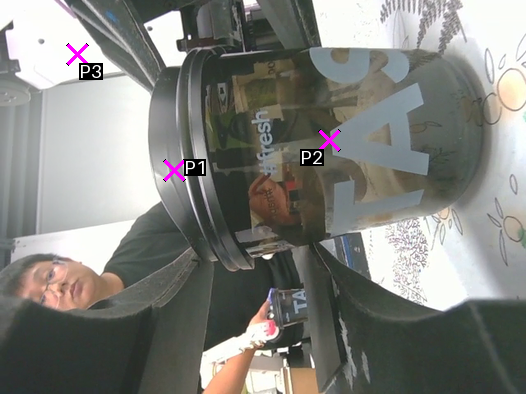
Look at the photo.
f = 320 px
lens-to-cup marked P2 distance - 9.9 centimetres
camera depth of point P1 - 9.6 centimetres
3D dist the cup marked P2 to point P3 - 38.6 centimetres
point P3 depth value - 36.7 centimetres
